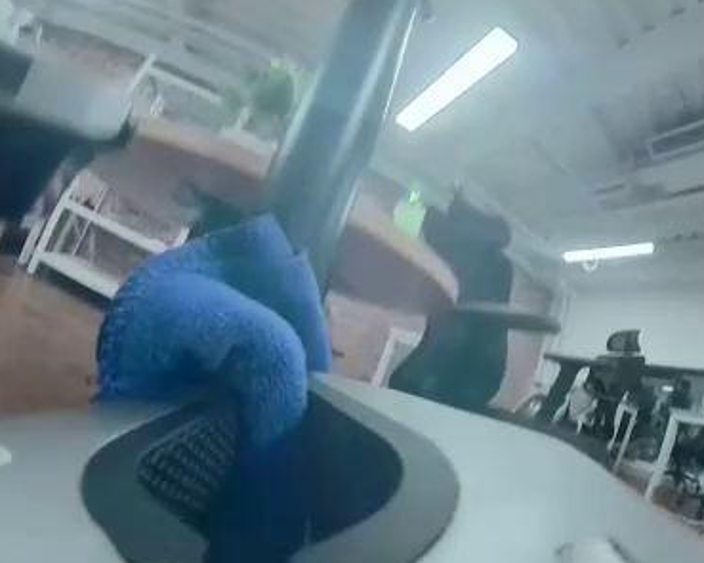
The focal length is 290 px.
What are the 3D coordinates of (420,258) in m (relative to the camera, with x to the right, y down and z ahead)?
(0.085, -0.027, 0.362)

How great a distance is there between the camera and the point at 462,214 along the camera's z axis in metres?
1.034

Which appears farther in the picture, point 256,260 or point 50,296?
point 50,296

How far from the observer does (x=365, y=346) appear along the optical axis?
3.242m

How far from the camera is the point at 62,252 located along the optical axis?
5.612ft

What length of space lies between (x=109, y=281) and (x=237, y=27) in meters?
2.803

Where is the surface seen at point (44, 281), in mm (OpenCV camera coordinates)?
(-2107, 100, 1320)

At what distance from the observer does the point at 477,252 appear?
1.065m

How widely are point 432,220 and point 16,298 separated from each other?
1.996 m

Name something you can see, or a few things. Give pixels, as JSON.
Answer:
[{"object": "pole", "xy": [346, 100]}]

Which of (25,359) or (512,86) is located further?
(512,86)

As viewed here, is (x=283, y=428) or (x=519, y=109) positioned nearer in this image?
(x=283, y=428)

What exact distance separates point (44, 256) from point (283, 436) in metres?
2.447

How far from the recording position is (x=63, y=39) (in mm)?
1389

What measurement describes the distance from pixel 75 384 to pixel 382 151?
11.066ft

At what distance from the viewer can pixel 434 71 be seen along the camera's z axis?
2258 millimetres

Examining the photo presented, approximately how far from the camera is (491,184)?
3.671m

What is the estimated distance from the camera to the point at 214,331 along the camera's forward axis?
8.5 centimetres
